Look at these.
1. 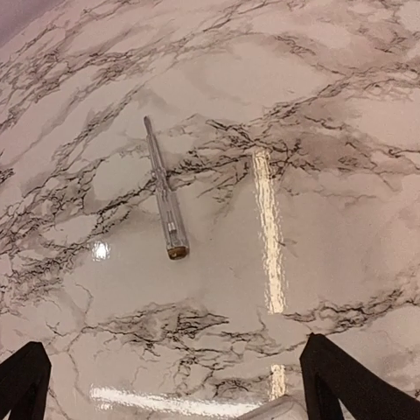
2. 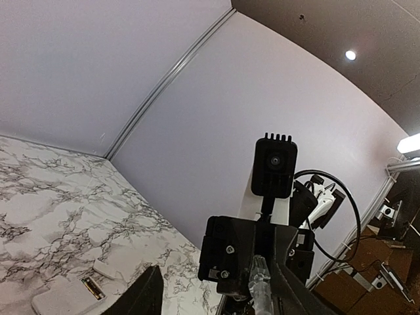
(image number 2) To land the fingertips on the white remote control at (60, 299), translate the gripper 22.0cm left, 18.3cm down and 5.7cm forward.
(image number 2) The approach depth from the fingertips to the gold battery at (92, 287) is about 11.7cm.
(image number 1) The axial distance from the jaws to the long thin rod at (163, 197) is 15.2cm.
